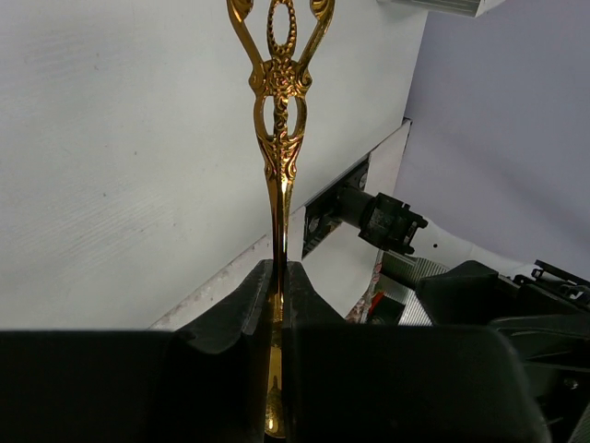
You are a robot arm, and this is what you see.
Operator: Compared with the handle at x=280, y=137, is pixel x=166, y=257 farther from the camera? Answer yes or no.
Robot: Yes
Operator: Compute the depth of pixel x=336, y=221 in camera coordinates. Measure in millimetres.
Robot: Pixel x=336, y=221 sits about 686 mm away.
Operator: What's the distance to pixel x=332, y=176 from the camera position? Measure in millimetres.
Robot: It's roughly 592 mm from the lens.
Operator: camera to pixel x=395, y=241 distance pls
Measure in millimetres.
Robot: It's about 555 mm away.
